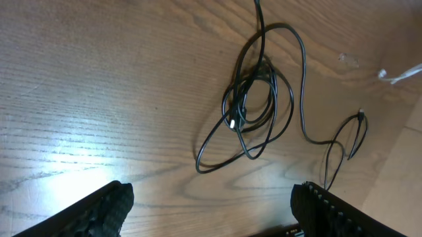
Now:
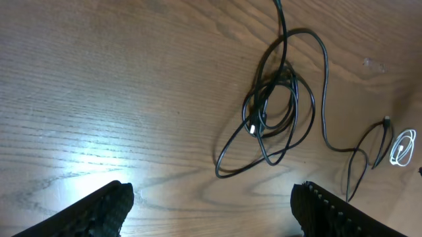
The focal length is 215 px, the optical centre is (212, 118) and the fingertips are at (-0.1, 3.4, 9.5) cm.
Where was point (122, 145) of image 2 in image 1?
[98, 143]
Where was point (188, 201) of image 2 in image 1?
[169, 197]
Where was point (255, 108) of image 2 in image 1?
[234, 103]
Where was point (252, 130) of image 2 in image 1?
[232, 125]
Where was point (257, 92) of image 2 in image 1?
[236, 87]
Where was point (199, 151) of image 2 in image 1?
[178, 147]
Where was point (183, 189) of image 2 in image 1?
[164, 186]
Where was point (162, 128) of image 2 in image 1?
[140, 124]
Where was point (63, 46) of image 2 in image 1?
[27, 38]
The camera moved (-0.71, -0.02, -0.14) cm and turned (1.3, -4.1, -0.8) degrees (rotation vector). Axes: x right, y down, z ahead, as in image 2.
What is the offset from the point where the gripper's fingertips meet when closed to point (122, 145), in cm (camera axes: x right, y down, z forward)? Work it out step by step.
In image 1: (98, 143)
Lens distortion: small
Without the rotation = (98, 143) rotated by (-1.3, 4.1, 0.8) degrees = (116, 146)
Disparity in x = 116 − 122 = -6 px, too small to triangulate
Estimated depth ≈ 24.7 cm
Right of the camera = (x − centre x) × depth / focal length = (122 − 212) × 24.7 / 215 = -10.3 cm
Down from the camera = (y − centre y) × depth / focal length = (145 − 118) × 24.7 / 215 = 3.1 cm
Offset = (right, down, depth) − fingertips = (-10.3, 3.1, 24.7) − (-0.1, 3.4, 9.5) = (-10.2, -0.3, 15.2) cm
Between the fingers? no
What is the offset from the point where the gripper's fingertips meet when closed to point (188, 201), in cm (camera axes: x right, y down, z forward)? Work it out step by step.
In image 1: (169, 197)
Lens distortion: small
Without the rotation = (169, 197) rotated by (-1.3, 4.1, 0.8) degrees = (183, 201)
Disparity in x = 183 − 188 = -5 px, too small to triangulate
Estimated depth ≈ 32.1 cm
Right of the camera = (x − centre x) × depth / focal length = (188 − 212) × 32.1 / 215 = -3.6 cm
Down from the camera = (y − centre y) × depth / focal length = (201 − 118) × 32.1 / 215 = 12.4 cm
Offset = (right, down, depth) − fingertips = (-3.6, 12.4, 32.1) − (-0.1, 3.4, 9.5) = (-3.5, 9.0, 22.6) cm
Between the fingers? no
